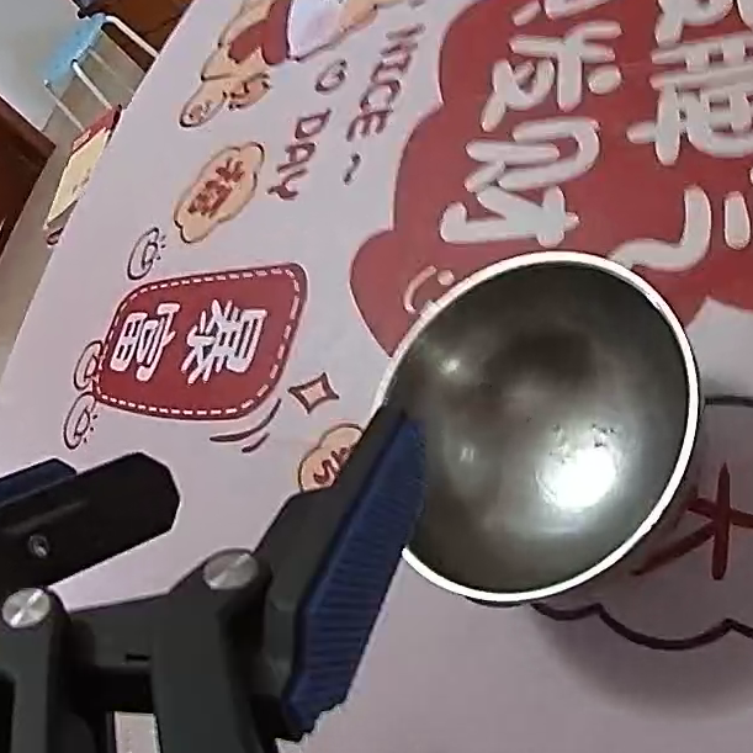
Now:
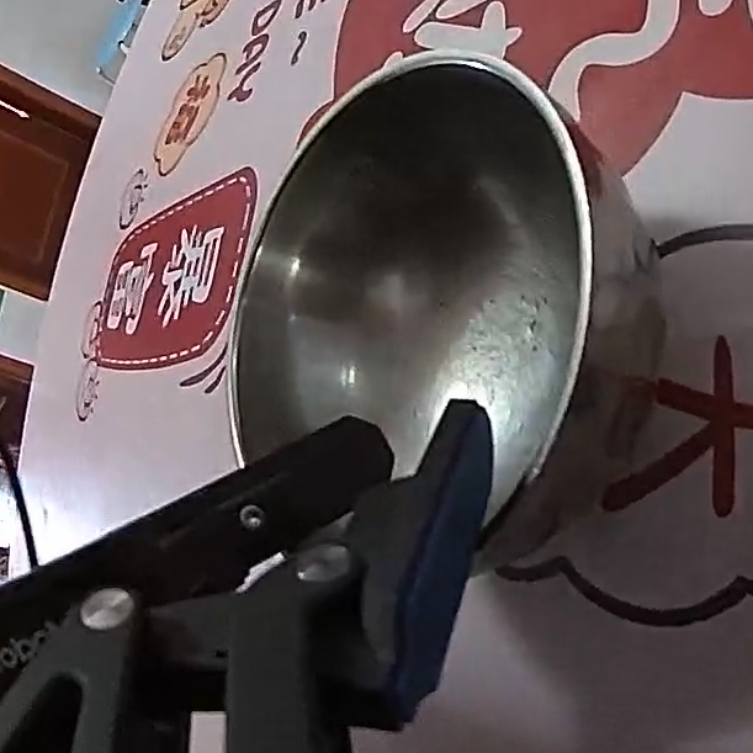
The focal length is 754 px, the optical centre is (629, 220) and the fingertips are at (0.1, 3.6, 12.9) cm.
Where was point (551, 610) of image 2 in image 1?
[589, 640]
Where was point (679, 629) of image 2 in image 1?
[681, 652]
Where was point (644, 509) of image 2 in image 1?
[661, 573]
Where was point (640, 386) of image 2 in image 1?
[689, 494]
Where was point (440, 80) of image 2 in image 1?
[571, 278]
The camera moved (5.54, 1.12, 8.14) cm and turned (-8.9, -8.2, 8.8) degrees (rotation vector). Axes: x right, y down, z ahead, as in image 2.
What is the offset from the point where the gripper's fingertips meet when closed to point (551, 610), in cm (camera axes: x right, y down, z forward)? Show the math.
In image 1: (589, 640)
Lens distortion: significant, but it mostly cancels in the depth
Without the rotation = (589, 640) rotated by (8.9, 8.2, -8.8) degrees = (748, 494)
Parallax in x = 748 - 551 = 197 px
Pixels from centre = 748 - 629 = 119 px
Depth = (focal length * move right - pixels from centre * move ahead) / parallax = (754 * 5.54 - 119 * 8.14) / 197 = (4177.16 - 968.66) / 197 = 3208.5 / 197 = 16.3 cm
Right of the camera ~ -1.9 cm
Down from the camera ~ 9.3 cm
From the fingertips = (right, down, depth) - fingertips = (-1.9, 9.3, 16.3) - (0.1, 3.6, 12.9) = (-2.0, 5.7, 3.4) cm
Between the fingers? no
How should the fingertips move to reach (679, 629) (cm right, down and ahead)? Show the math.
In image 1: (681, 652)
Lens distortion: too large to triangulate
Depth ~ 13.9 cm
Right of the camera ~ 1.0 cm
Down from the camera ~ 8.4 cm
From the fingertips = (right, down, depth) - fingertips = (1.0, 8.4, 13.9) - (0.1, 3.6, 12.9) = (0.9, 4.8, 1.0) cm
Between the fingers? no
